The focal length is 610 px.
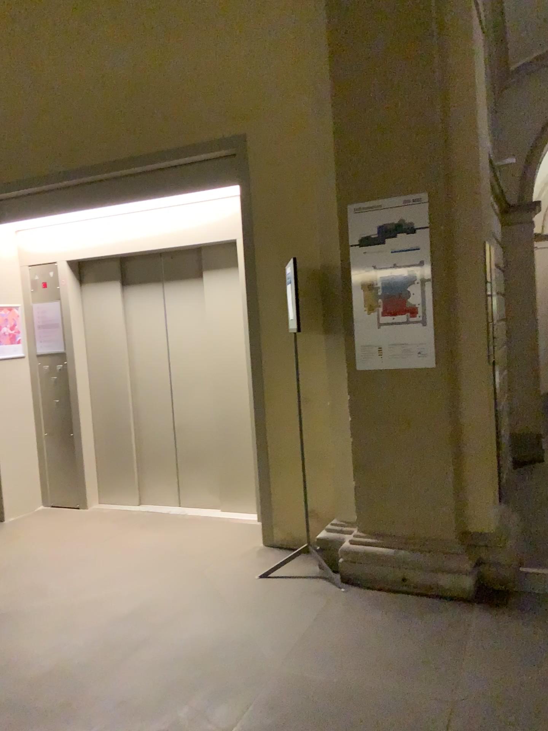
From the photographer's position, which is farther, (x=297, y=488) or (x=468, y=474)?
(x=297, y=488)

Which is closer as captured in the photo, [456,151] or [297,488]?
[456,151]

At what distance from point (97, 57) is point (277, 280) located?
2136 mm

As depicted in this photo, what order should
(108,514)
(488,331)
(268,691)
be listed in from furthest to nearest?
(108,514)
(488,331)
(268,691)

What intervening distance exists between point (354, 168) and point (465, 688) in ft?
8.22

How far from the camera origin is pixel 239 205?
13.3 feet

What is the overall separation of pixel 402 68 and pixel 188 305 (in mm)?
2426

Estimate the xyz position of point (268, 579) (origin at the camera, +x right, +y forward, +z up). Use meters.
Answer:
(-0.03, 3.44, -1.26)

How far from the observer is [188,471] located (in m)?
4.95

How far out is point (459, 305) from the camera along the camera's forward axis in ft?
10.7

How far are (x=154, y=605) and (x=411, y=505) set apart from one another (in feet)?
4.84

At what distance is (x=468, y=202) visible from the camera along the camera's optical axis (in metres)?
3.26

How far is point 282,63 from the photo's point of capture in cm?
376

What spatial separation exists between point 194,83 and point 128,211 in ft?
3.55

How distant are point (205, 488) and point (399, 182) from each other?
286cm

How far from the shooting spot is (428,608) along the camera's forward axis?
2996 millimetres

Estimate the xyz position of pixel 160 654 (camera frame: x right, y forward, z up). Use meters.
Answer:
(-0.51, 2.73, -1.34)

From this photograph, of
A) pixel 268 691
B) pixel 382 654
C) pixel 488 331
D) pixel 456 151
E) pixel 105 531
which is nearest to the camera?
pixel 268 691

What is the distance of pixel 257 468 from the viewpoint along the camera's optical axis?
400 centimetres

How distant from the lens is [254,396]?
394 cm

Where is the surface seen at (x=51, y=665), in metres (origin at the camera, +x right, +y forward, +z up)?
(-0.99, 2.70, -1.37)

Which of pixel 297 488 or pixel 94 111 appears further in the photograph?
pixel 94 111

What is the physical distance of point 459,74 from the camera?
315 centimetres
